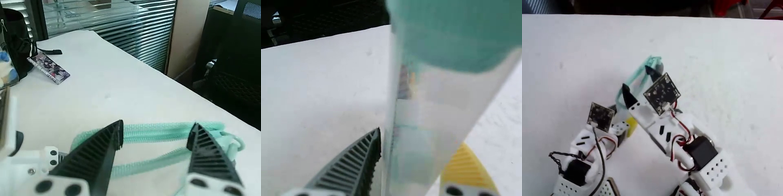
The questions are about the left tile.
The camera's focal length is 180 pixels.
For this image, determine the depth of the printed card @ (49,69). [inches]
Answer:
18.4 inches
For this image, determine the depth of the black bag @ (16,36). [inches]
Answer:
16.8 inches
